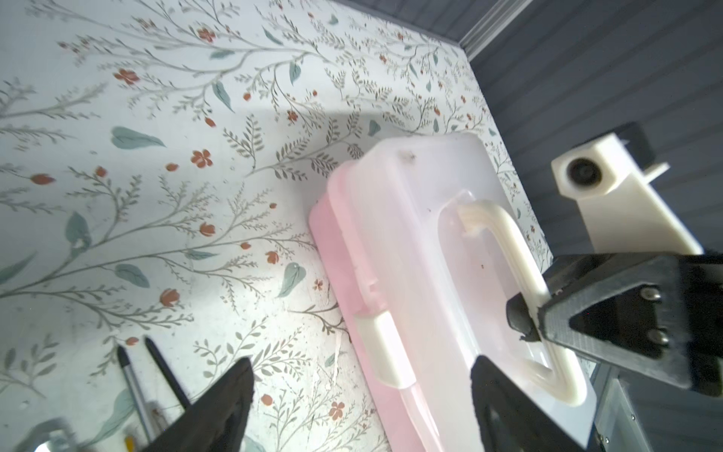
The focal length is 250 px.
The spot at (601, 124) vs the spot at (410, 316): is the first one farther from the camera? Return a boolean. -> True
Please report the distance between the lens and the white handle located at (509, 234). -> ~0.149m.
hey which is further back, the spot at (136, 264) or the spot at (603, 419) -> The spot at (603, 419).
Which one is closer to the lens, the spot at (571, 135) or the spot at (60, 329), in this image? -> The spot at (60, 329).
Give the depth of the spot at (406, 168) relative to the camera. -> ~0.166m.
Please give distance of the spot at (406, 168) from the white handle located at (509, 234). -> ~0.072m.
I need the actual distance from the spot at (60, 329) to the spot at (603, 419), not the on-screen one. -> ~0.745m.
